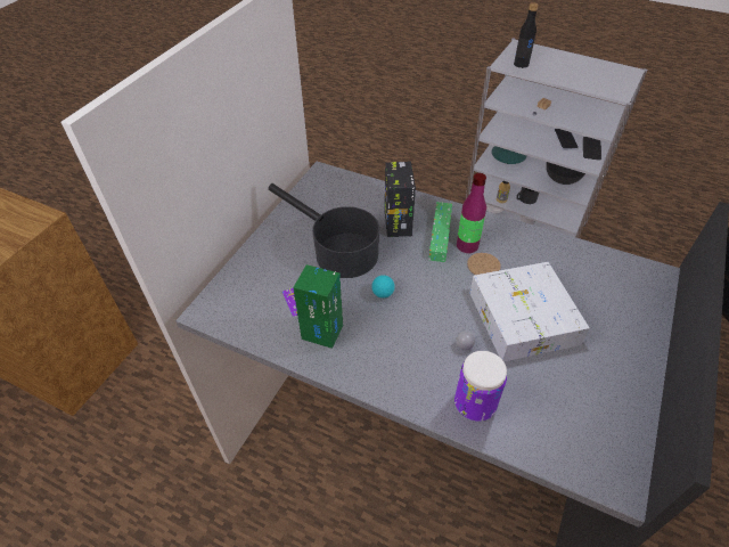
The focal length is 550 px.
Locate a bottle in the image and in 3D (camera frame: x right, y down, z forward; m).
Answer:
[473, 217], at (0.269, -0.140, 1.364)

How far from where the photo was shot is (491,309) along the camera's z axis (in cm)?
124.9

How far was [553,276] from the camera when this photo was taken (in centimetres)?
131.3

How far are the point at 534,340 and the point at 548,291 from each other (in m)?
0.148

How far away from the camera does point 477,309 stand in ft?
4.362

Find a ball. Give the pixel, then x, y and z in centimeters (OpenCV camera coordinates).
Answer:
(383, 286), at (4.5, 3.1, 132.0)

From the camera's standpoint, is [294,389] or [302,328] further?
[294,389]

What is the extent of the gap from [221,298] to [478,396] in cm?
67.5

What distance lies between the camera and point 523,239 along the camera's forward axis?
149.1cm

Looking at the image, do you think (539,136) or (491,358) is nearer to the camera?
(491,358)

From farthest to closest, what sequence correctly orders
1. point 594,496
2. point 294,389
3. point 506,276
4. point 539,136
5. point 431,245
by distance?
point 539,136
point 294,389
point 431,245
point 506,276
point 594,496

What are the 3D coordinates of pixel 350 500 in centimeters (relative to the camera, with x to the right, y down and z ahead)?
(-4.9, 77.4, 187.7)

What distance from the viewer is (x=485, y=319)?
1287mm

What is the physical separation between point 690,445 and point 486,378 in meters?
0.346

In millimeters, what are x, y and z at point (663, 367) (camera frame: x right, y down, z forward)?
(663, 208, 1221)

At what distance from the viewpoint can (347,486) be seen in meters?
1.911

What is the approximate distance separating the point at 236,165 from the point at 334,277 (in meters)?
0.461

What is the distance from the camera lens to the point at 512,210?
2.591 meters

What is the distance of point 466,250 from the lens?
4.764ft

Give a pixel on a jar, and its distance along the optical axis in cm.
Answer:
(481, 385), 104.2 cm

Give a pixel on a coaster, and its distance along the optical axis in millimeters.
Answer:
(483, 263), 1429 millimeters
